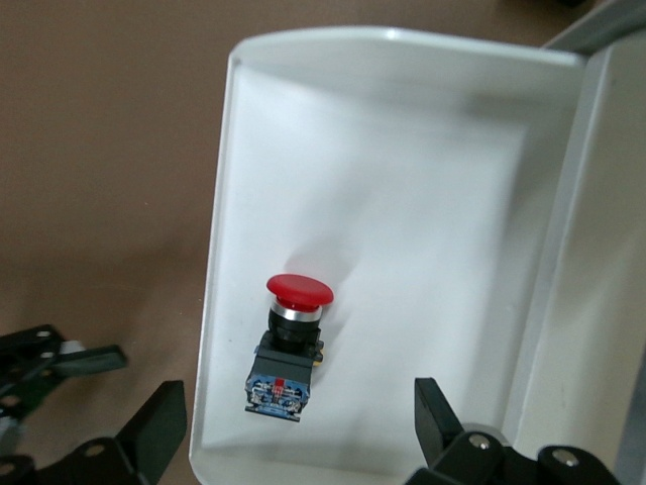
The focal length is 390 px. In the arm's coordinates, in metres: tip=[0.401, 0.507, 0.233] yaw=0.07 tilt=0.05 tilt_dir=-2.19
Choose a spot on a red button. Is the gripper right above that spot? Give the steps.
Red button: at (301, 293)
Where the gripper would land: (308, 336)
Offset right in the image: about -0.003 m
Offset up in the image: about 0.025 m
Image right, in the arm's axes = (cos(yaw), sin(yaw)) = (cos(0.07), sin(0.07)) = (0.998, 0.070)
Image up, in the arm's axes = (-sin(yaw), cos(yaw)) = (-0.070, 0.998)
Move = offset right * image right + offset up * image up = -0.003 * (0.998, 0.070) + 0.025 * (-0.070, 0.998) = (-0.005, 0.025) m
Goal = tip + move = (0.401, 0.507) + (-0.005, 0.025) = (0.396, 0.532) m
Length of the move = sqrt((-0.005)^2 + 0.025^2) = 0.025 m
Lined up (within 0.02 m)? 0.025 >= 0.02, so no
